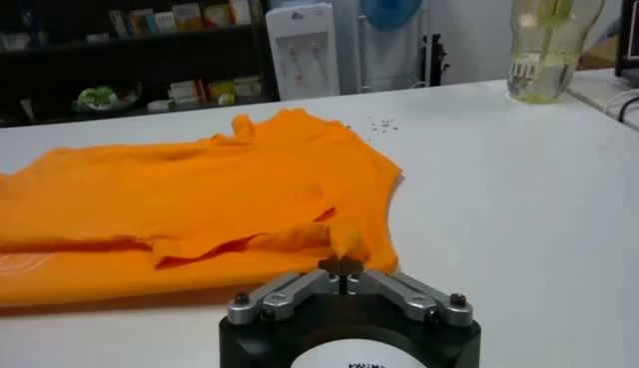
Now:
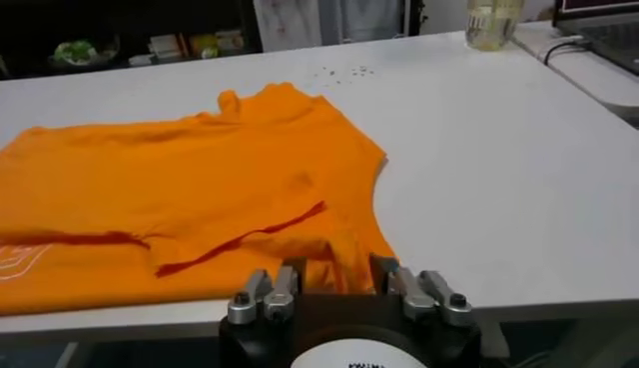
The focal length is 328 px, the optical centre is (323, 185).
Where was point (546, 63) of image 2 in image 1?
[621, 119]
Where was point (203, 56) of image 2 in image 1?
[220, 102]
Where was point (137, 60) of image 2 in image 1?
[155, 105]
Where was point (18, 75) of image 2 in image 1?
[41, 120]
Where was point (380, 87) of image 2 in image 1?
[407, 147]
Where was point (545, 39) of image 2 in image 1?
[612, 91]
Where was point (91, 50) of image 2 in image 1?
[112, 96]
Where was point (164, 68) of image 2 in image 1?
[161, 118]
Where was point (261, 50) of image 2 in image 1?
[278, 98]
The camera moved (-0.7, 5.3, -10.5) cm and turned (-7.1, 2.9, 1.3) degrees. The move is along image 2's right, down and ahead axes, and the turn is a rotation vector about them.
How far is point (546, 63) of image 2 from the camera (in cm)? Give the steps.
In image 1: (621, 119)
Lens distortion: small
Corrected for the turn = (621, 119) rotated by (7.1, -2.9, -1.3) degrees = (599, 73)
Shift in x = 599 - 546 = 53 px
Pixels from centre = 599 - 323 = 276 px
Depth = (focal length · move right - pixels from centre · move ahead) / shift = (328 · (-0.7) - 276 · (-10.5)) / 53 = (-229.6 - (-2898)) / 53 = 2668.4 / 53 = 50.3 cm
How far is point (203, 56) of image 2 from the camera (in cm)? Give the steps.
In image 1: (220, 102)
Lens distortion: small
Corrected for the turn = (220, 102) rotated by (7.1, -2.9, -1.3) degrees = (194, 58)
Shift in x = 194 - 203 = -9 px, too small to triangulate
Depth by eye ≈ 177.0 cm
